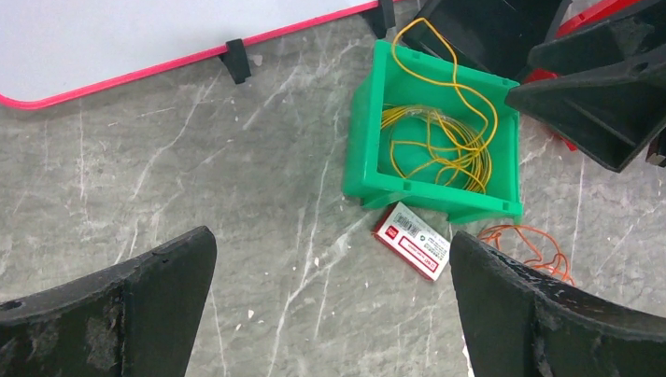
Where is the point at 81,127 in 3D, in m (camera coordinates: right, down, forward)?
(-0.192, -0.047, 0.313)

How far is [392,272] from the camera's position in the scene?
0.361 m

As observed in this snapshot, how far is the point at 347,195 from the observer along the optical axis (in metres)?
0.366

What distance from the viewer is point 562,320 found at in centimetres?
7.1

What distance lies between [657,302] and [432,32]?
0.403 meters

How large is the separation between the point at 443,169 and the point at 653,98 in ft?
0.665

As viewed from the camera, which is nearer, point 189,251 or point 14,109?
point 189,251

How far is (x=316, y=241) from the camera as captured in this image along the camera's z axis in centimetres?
34.8

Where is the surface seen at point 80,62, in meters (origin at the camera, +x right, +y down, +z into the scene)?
(-0.182, -0.091, 0.295)

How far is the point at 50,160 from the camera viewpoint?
0.302 meters

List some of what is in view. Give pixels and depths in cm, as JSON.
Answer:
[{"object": "green bin", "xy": [363, 148], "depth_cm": 29.9}]

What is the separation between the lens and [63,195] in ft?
0.982

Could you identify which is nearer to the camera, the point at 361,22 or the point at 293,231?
the point at 293,231

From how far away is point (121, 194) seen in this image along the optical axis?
1.021 feet

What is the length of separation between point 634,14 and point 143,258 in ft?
0.915

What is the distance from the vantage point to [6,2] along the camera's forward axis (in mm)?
264

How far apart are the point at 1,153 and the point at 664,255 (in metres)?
0.673

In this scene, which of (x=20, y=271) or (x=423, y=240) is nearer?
(x=20, y=271)
